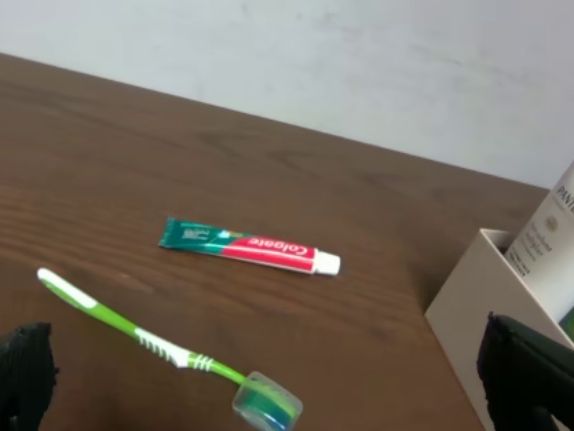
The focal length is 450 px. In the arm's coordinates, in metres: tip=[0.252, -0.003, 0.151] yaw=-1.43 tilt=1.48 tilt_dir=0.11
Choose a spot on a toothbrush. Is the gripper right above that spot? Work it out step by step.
Toothbrush: pixel (165, 346)
Going straight down, the gripper lands: below the image
Error right in the image ≈ -0.013 m
Error up in the image ≈ 0.119 m
Image right, in the arm's axes = (cos(yaw), sin(yaw)) = (cos(-1.43), sin(-1.43)) = (0.140, -0.990)
Image up, in the arm's axes = (-sin(yaw), cos(yaw)) = (0.990, 0.140)
Move = error right * image right + error up * image up = -0.013 * (0.140, -0.990) + 0.119 * (0.990, 0.140) = (0.116, 0.030) m
Goal = tip + move = (0.252, -0.003) + (0.116, 0.030) = (0.368, 0.027) m
Distance to move = sqrt(0.116^2 + 0.030^2) = 0.120 m
Lined up (within 0.02 m)? 0.120 >= 0.02, so no
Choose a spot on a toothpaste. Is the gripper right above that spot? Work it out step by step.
Toothpaste: pixel (248, 244)
Going straight down, the gripper lands: below the image
Error right in the image ≈ 0.035 m
Error up in the image ≈ 0.222 m
Image right, in the arm's axes = (cos(yaw), sin(yaw)) = (cos(-1.43), sin(-1.43)) = (0.140, -0.990)
Image up, in the arm's axes = (-sin(yaw), cos(yaw)) = (0.990, 0.140)
Move = error right * image right + error up * image up = 0.035 * (0.140, -0.990) + 0.222 * (0.990, 0.140) = (0.225, -0.004) m
Goal = tip + move = (0.252, -0.003) + (0.225, -0.004) = (0.477, -0.007) m
Distance to move = sqrt(0.225^2 + (-0.004)^2) = 0.225 m
Lined up (within 0.02 m)? 0.225 >= 0.02, so no
